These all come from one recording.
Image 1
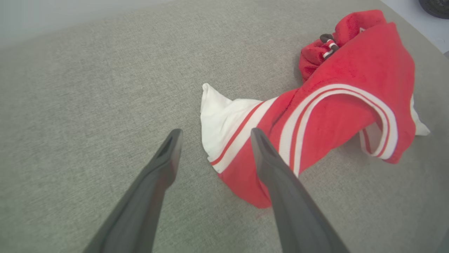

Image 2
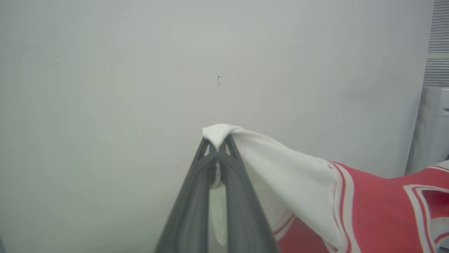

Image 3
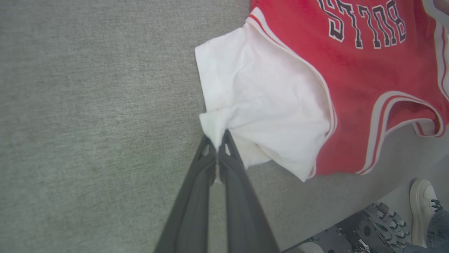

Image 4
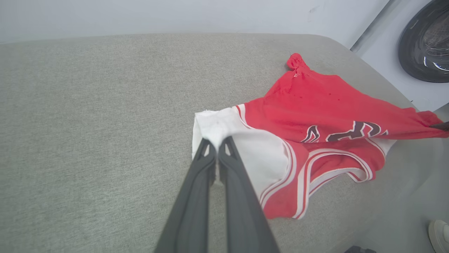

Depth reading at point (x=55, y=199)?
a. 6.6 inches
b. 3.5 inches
a
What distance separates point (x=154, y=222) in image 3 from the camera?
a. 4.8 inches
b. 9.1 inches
a
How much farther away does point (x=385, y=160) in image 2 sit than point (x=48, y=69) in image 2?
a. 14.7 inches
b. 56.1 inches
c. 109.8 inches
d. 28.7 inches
a
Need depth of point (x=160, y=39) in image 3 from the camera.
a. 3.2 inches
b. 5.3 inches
b
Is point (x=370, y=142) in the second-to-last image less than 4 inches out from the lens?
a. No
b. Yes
a
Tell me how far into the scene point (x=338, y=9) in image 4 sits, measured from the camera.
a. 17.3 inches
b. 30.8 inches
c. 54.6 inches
b
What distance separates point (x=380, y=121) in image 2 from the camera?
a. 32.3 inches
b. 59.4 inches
a
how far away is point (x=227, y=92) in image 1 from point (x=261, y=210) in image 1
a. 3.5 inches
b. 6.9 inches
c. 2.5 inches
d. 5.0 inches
d
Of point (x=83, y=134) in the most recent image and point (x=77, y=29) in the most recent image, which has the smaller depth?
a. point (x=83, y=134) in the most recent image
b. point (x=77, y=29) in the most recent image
a
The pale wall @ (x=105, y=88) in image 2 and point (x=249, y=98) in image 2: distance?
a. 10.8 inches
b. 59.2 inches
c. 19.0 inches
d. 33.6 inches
c
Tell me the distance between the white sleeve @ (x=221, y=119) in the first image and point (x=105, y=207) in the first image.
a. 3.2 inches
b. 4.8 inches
b
